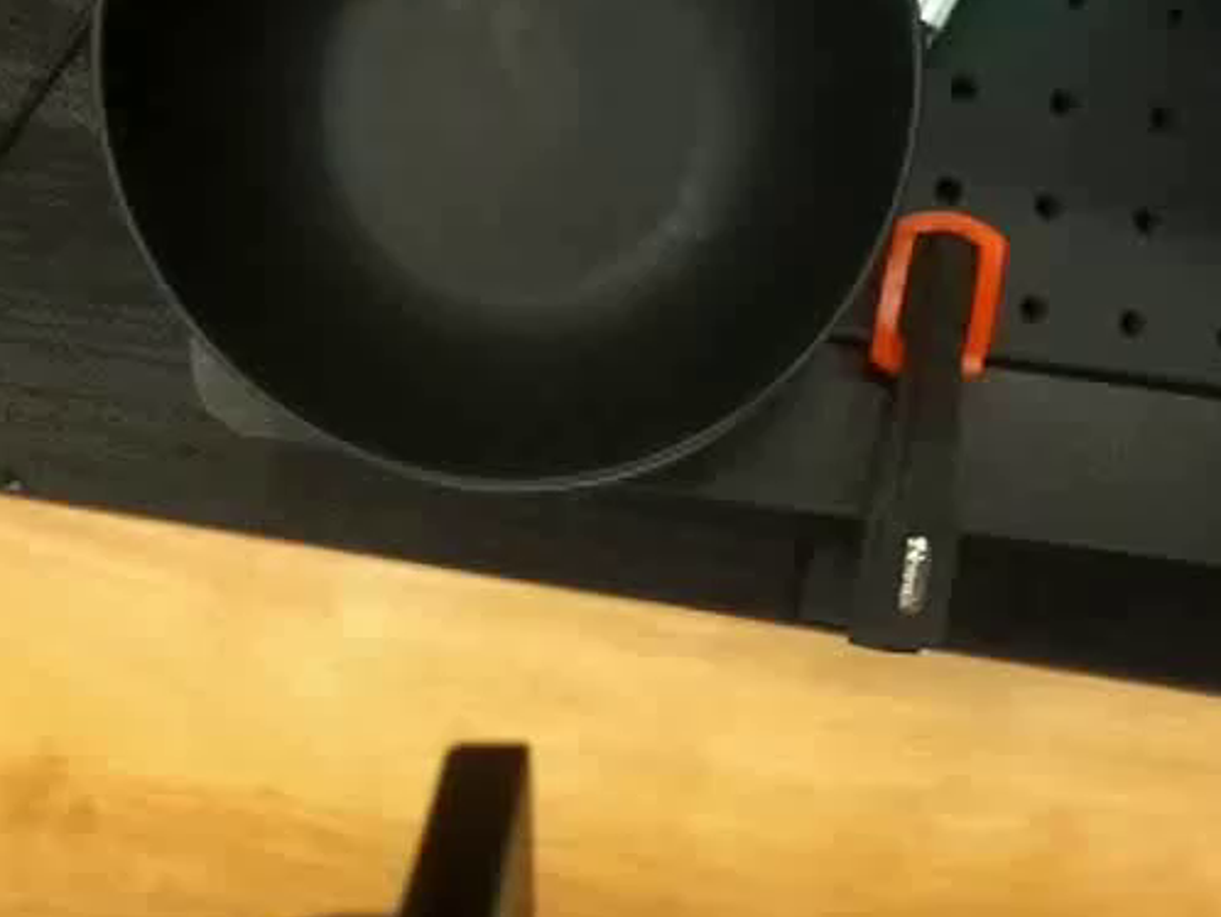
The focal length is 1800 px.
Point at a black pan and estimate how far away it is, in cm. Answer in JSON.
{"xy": [513, 87], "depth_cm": 49.2}
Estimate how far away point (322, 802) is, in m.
0.53
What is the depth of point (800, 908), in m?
0.54
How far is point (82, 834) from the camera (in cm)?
53.3
